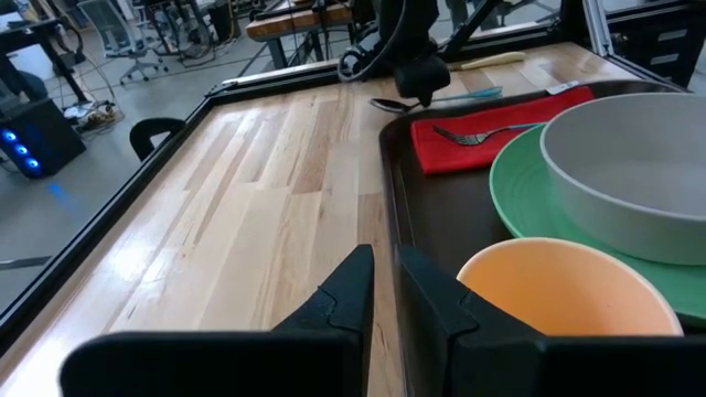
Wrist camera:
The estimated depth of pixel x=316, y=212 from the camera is 40 centimeters.
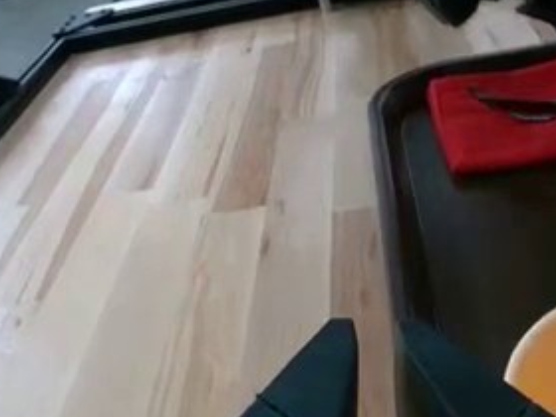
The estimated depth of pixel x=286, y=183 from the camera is 45 centimeters.
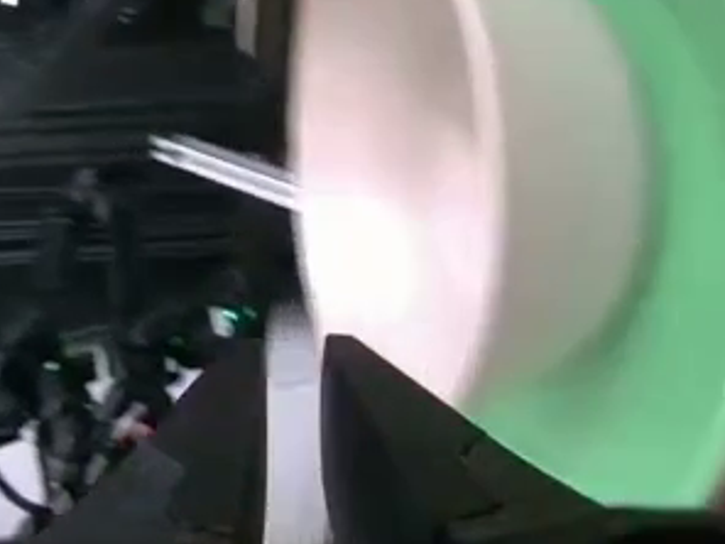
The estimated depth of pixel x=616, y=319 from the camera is 26 centimeters.
